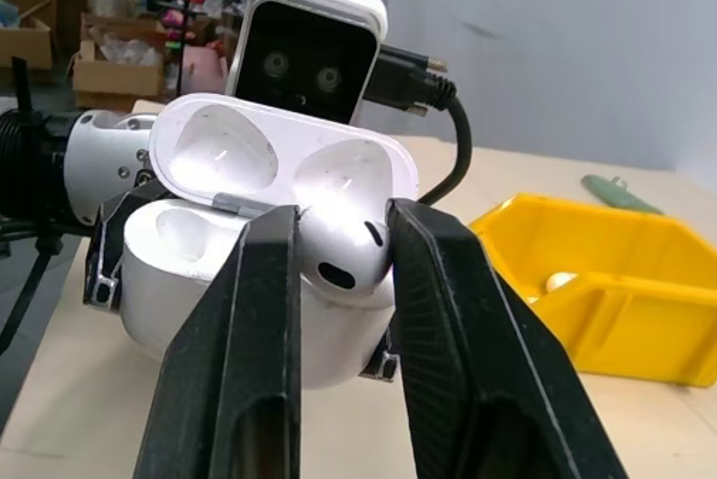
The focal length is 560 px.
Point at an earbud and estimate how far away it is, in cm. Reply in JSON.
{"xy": [345, 253], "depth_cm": 9.5}
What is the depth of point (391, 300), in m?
0.10
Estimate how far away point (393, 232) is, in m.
0.10
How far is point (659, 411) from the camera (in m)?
0.36
